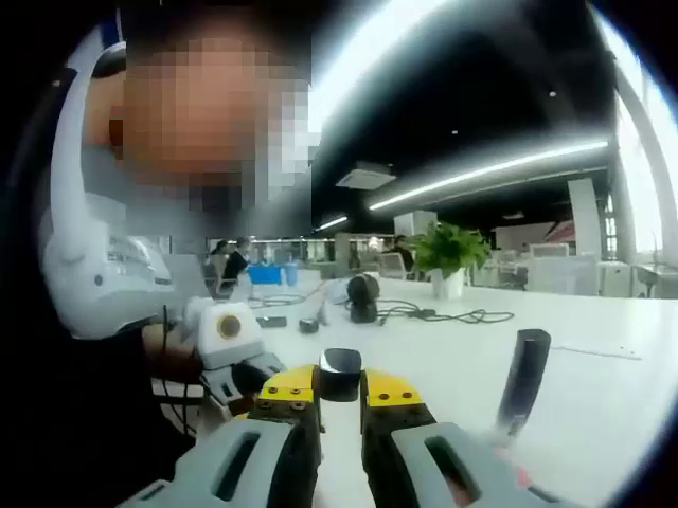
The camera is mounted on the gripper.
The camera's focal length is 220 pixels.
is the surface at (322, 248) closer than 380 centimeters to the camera No.
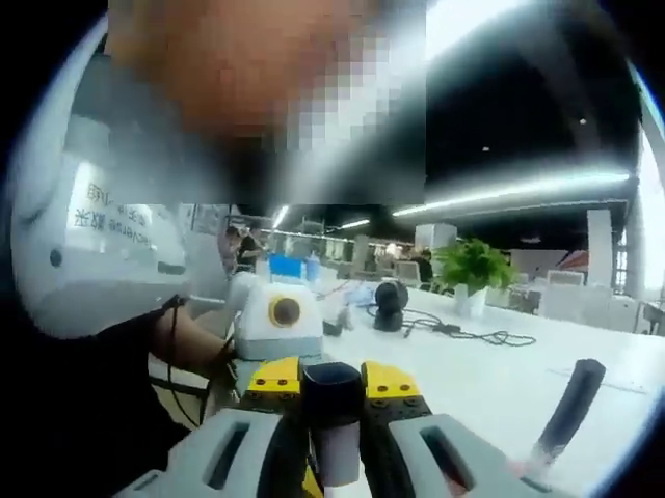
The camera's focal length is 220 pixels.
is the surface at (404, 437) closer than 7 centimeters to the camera Yes.
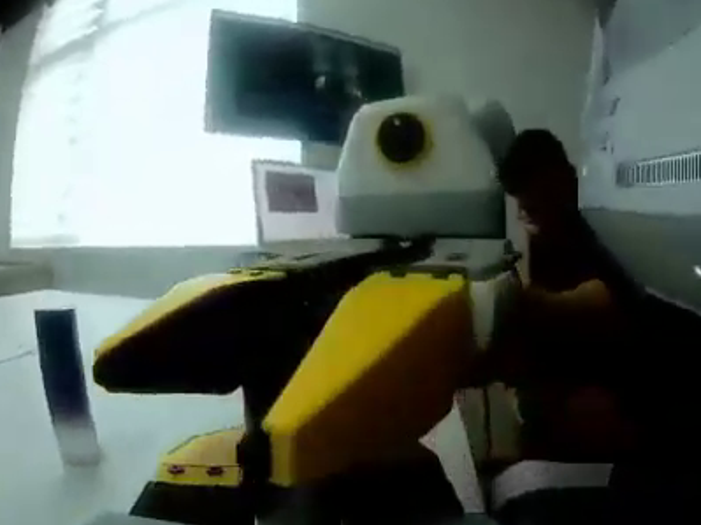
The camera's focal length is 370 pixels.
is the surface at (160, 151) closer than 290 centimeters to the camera Yes.
